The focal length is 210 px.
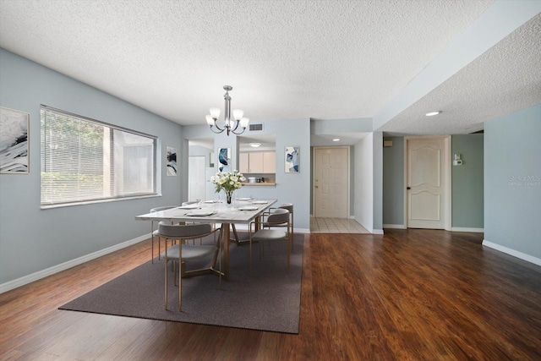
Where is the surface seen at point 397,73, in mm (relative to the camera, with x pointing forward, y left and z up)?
(2771, -1666, 1395)

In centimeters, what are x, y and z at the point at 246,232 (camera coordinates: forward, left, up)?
(488, 56, -119)

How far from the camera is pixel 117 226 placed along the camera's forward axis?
11.8ft

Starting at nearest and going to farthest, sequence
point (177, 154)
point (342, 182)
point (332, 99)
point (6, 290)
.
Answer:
point (6, 290) → point (332, 99) → point (177, 154) → point (342, 182)

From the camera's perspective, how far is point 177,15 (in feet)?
5.92

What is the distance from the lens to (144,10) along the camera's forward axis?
1.75m

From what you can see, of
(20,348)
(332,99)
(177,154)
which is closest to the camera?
(20,348)

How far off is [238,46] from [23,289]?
11.4ft

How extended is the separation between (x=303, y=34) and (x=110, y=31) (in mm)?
1827

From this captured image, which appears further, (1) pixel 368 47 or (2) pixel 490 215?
(2) pixel 490 215

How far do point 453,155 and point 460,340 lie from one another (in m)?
4.80

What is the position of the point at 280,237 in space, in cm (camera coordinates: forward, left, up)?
(270, -12, -73)

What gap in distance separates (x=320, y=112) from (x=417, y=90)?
6.25 feet

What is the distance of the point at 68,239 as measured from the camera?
284 centimetres

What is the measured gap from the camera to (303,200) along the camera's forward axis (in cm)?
486

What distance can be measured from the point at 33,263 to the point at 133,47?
2728 mm

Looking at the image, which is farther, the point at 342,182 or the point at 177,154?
the point at 342,182

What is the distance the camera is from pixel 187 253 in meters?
2.04

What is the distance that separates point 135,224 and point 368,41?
454 centimetres

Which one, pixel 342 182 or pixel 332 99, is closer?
pixel 332 99

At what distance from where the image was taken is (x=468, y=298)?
213cm

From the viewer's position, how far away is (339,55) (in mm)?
2359

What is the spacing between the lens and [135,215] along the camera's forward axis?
12.9 ft
